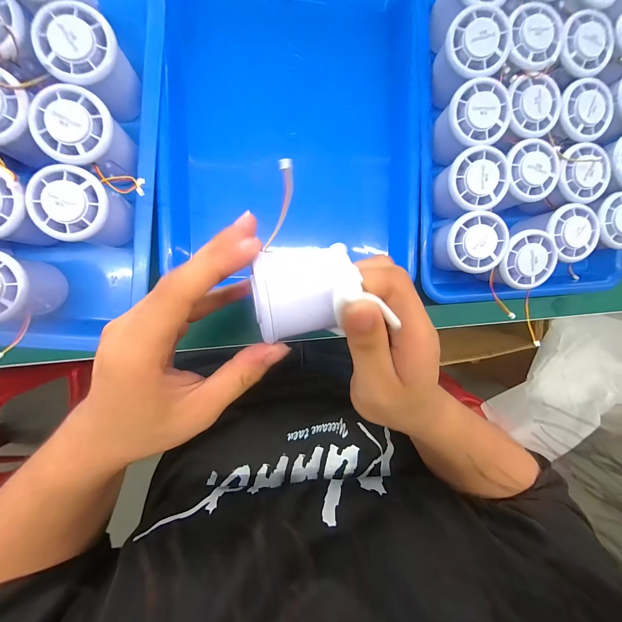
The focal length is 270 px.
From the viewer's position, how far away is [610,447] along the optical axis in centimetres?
78.5

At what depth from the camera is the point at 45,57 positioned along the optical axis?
0.646 ft

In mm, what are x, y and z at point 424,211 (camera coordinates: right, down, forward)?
(117, -102, 275)

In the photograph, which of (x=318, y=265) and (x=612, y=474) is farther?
(x=612, y=474)

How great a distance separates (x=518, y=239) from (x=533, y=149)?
0.282 ft

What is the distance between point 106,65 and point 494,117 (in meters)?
0.322

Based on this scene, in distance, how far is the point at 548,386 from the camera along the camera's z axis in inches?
25.37

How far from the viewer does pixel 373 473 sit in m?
0.295

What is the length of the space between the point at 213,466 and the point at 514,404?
694 mm

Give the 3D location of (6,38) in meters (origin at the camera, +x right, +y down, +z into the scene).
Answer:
(-0.220, -0.197, 0.194)

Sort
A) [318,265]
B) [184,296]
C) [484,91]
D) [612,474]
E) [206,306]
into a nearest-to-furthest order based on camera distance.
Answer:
1. [184,296]
2. [318,265]
3. [206,306]
4. [484,91]
5. [612,474]

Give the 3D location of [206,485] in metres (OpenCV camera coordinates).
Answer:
(-0.111, 0.184, 0.283)

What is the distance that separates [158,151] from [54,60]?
3.20 inches

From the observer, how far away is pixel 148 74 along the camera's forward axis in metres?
0.229

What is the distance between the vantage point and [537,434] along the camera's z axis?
64.1 centimetres

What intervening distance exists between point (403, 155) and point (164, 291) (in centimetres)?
26.8

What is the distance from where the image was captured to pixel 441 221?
29.0 cm

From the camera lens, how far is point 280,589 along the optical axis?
0.176 metres

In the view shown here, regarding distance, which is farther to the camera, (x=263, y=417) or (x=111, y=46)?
(x=263, y=417)

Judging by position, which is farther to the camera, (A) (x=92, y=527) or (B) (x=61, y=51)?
(A) (x=92, y=527)

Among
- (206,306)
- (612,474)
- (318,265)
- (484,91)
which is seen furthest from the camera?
(612,474)

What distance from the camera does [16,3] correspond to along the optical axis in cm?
19.3

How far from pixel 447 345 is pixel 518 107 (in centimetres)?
63.4
